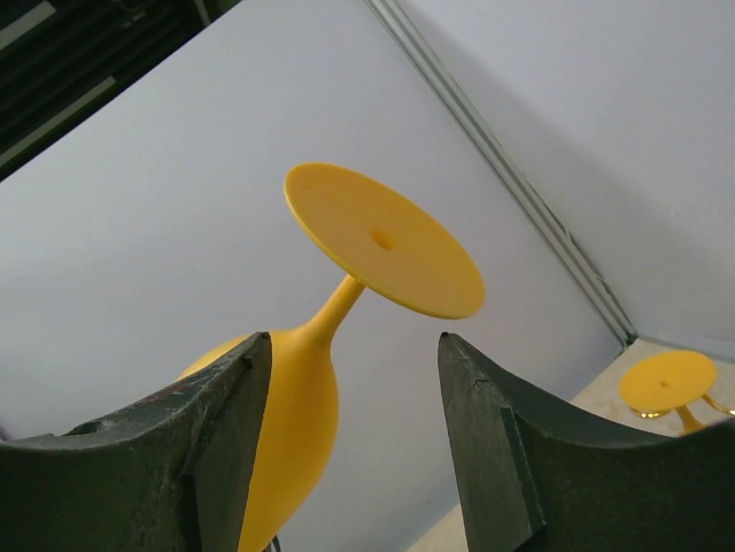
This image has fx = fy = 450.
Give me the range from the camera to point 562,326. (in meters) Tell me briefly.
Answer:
Point 562,326 is at a depth of 0.891 meters.
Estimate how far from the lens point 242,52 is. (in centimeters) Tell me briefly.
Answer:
In camera coordinates, point 242,52 has a depth of 78.1 centimeters.
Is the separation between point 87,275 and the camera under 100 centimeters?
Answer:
yes
